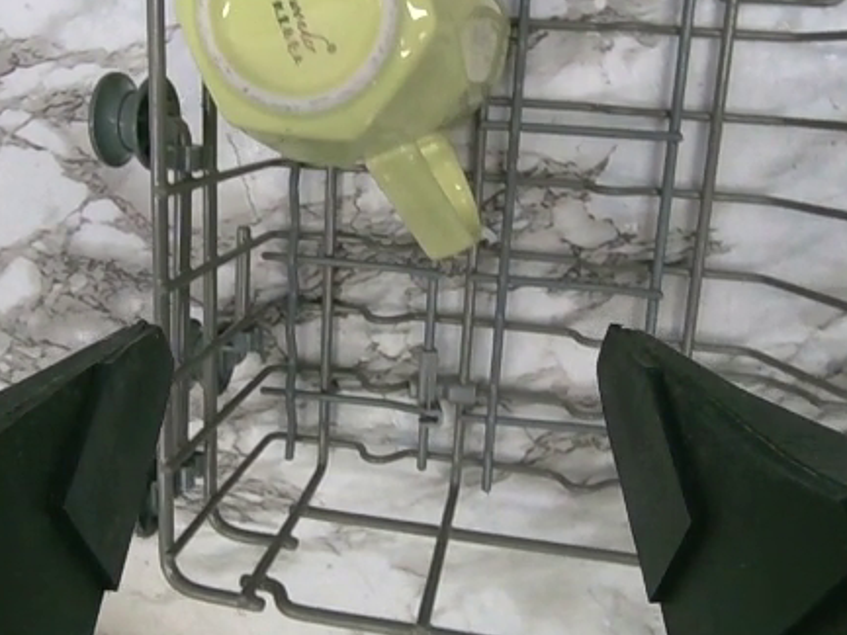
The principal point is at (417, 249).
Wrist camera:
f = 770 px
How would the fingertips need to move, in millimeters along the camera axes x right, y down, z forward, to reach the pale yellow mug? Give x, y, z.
-9, -69, 24
